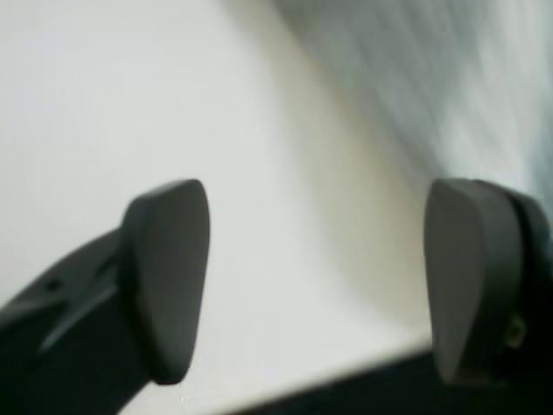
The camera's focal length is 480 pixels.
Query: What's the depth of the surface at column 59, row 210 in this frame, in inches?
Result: 10 in
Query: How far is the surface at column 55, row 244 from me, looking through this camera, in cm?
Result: 25 cm
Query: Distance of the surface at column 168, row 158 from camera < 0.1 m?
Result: no
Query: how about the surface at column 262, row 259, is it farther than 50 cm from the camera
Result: no
